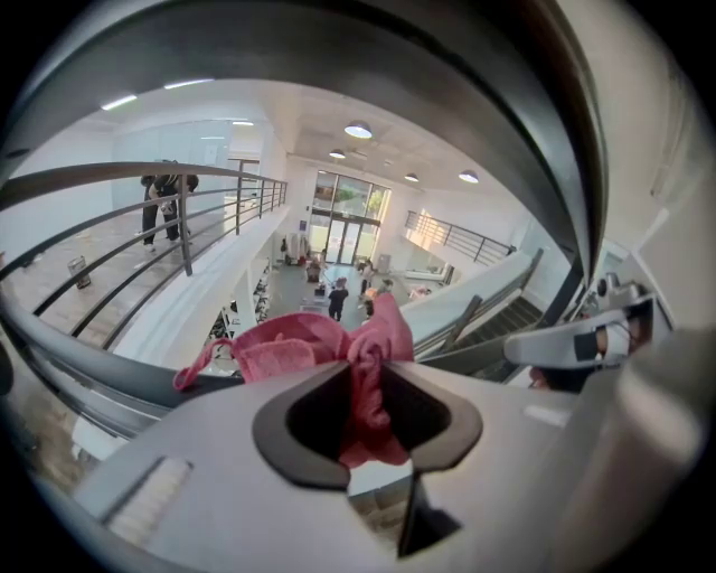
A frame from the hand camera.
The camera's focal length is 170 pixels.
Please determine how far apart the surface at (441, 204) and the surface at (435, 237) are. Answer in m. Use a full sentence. distance from the surface at (441, 204) to the surface at (435, 237) is roughly 1.396 m
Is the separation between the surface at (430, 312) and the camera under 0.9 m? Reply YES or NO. NO
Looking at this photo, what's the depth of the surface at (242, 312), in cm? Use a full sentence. From the viewpoint of this photo, the surface at (242, 312) is 238.8 cm away.
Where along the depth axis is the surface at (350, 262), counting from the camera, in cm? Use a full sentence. The camera sees the surface at (350, 262) at a depth of 833.0 cm.
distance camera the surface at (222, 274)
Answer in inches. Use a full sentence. The surface at (222, 274) appears at a camera distance of 46.9 in.
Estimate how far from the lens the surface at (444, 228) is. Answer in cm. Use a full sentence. Seen from the camera, the surface at (444, 228) lies at a depth of 565.5 cm.
